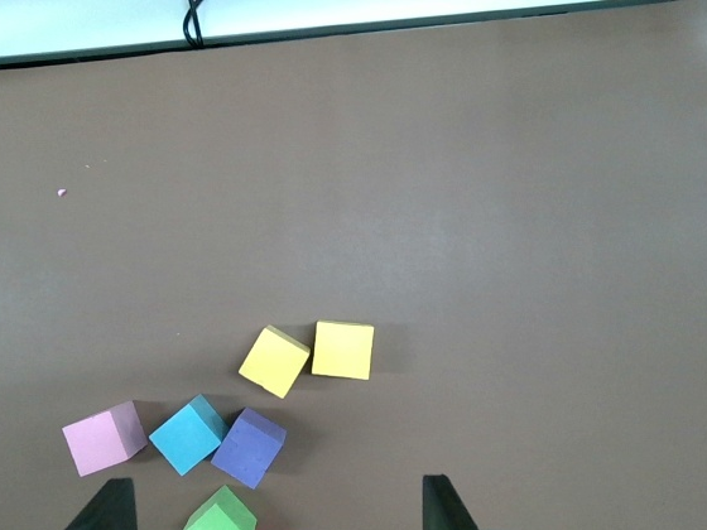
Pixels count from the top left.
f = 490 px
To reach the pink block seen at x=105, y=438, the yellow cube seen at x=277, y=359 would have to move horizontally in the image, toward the left.
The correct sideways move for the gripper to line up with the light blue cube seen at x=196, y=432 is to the left.
